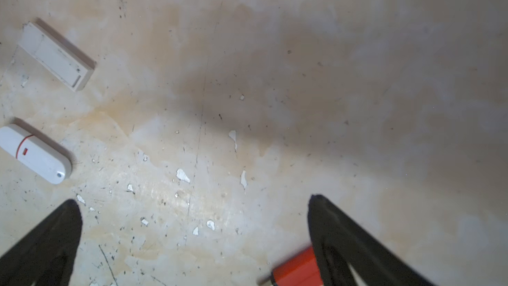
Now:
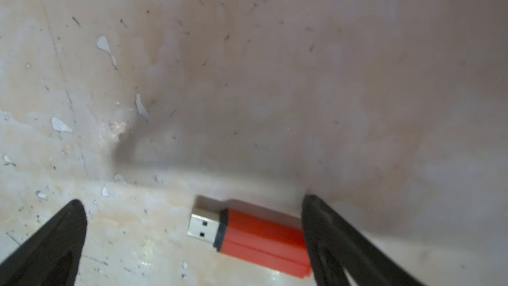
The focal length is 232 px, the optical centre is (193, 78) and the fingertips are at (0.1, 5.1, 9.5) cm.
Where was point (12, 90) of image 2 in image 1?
[158, 143]
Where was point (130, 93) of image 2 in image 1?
[239, 169]
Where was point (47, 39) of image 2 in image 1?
[197, 121]
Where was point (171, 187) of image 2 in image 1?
[246, 240]
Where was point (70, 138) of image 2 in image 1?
[185, 186]
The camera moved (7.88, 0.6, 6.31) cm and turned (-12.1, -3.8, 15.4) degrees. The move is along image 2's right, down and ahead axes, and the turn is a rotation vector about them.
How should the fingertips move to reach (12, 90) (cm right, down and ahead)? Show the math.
Match in image 1: (158, 143)
Lens distortion: small
Without the rotation = (158, 143) rotated by (12.1, 3.8, -15.4) degrees = (186, 97)
Disparity in x = 186 − 12 = 174 px
Pixels from centre = 186 − 193 = -7 px
Depth = (focal length × move right − pixels from centre × move ahead) / disparity = (232 × 7.88 − (-7) × 6.31) / 174 = (1828.16 − (-44.17)) / 174 = 1872.33 / 174 = 10.8 cm
Right of the camera = (x − centre x) × depth / focal length = (12 − 193) × 10.8 / 232 = -8.4 cm
Down from the camera = (y − centre y) × depth / focal length = (90 − 78) × 10.8 / 232 = 0.6 cm
Offset = (right, down, depth) − fingertips = (-8.4, 0.6, 10.8) − (0.1, 5.1, 9.5) = (-8.5, -4.5, 1.3) cm
If I closed now, would that point be between the fingertips? no
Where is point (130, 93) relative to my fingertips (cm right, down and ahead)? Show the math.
Match in image 1: (239, 169)
Lens distortion: small
Without the rotation = (239, 169) rotated by (12.1, 3.8, -15.4) degrees = (268, 101)
Disparity in x = 268 − 130 = 138 px
Pixels from centre = 268 − 193 = 75 px
Depth = (focal length × move right − pixels from centre × move ahead) / disparity = (232 × 7.88 − 75 × 6.31) / 138 = (1828.16 − 473.25) / 138 = 1354.91 / 138 = 9.8 cm
Right of the camera = (x − centre x) × depth / focal length = (130 − 193) × 9.8 / 232 = -2.7 cm
Down from the camera = (y − centre y) × depth / focal length = (93 − 78) × 9.8 / 232 = 0.6 cm
Offset = (right, down, depth) − fingertips = (-2.7, 0.6, 9.8) − (0.1, 5.1, 9.5) = (-2.8, -4.5, 0.3) cm
If I closed now, would that point be between the fingertips? no
